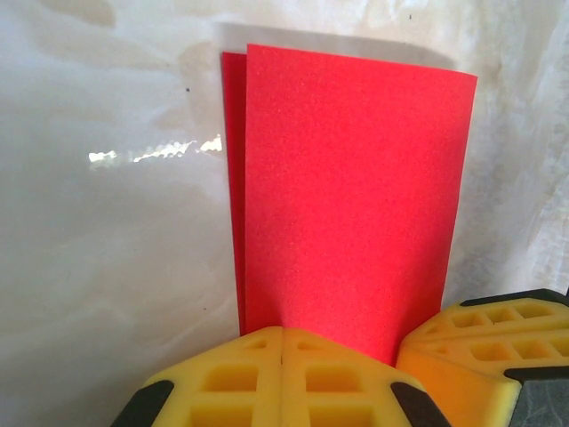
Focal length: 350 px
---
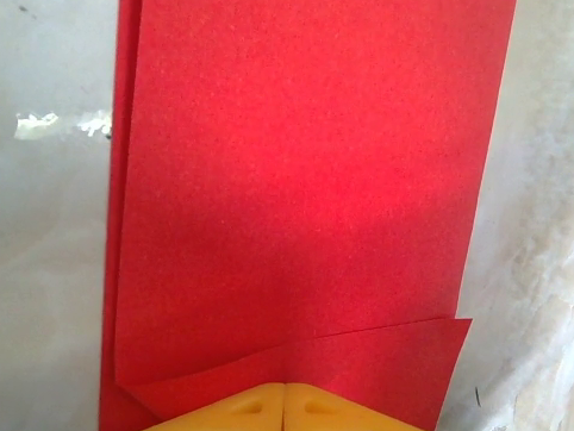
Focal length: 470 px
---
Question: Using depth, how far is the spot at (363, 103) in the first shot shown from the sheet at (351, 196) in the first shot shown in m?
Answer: 0.025 m

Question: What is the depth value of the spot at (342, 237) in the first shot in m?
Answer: 0.100 m

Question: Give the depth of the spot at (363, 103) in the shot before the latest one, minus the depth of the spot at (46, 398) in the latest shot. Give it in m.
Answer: 0.031 m

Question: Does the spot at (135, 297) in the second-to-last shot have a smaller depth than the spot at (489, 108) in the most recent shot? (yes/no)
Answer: yes

